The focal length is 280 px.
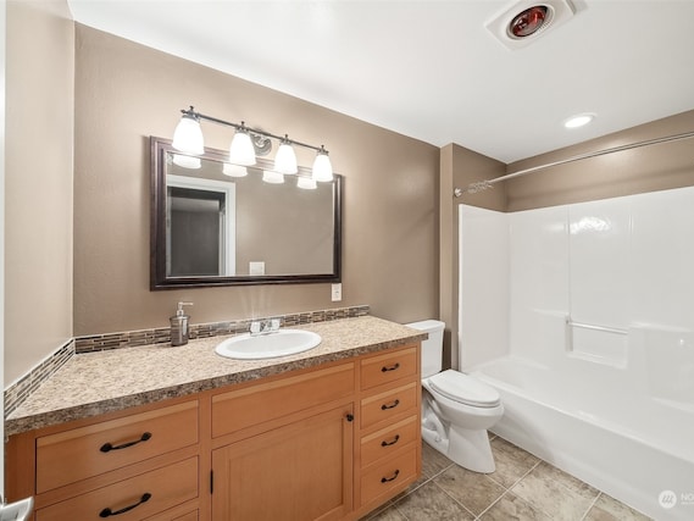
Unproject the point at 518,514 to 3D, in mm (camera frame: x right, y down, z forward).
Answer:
(896, 1316, 1424)

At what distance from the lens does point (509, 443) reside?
1974mm

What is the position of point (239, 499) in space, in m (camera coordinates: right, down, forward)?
(-0.39, 0.87, 1.04)

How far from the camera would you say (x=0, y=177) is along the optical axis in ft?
1.66

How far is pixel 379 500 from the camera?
1.38 metres

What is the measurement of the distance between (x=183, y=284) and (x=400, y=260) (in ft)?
4.70

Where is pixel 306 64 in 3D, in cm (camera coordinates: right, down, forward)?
(-20, -102, 147)

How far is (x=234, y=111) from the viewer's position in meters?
1.55

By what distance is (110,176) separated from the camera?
1285 mm

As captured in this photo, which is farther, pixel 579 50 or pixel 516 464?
pixel 516 464

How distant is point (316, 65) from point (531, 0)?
96cm

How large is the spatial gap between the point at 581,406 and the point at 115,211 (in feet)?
10.6

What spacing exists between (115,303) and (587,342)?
314 cm

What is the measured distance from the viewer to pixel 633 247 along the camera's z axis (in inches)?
77.6

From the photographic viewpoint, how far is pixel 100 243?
127cm

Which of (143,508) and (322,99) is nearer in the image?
(143,508)

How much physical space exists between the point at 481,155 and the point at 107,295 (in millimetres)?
2859

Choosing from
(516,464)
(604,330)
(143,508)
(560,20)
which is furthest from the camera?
(604,330)

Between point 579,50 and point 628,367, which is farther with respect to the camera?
point 628,367

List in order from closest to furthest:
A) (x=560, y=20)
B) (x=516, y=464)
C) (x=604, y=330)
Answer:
(x=560, y=20) < (x=516, y=464) < (x=604, y=330)

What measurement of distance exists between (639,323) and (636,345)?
0.52 feet

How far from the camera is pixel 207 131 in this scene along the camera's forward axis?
1.49 m

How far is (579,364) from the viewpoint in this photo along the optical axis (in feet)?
7.21
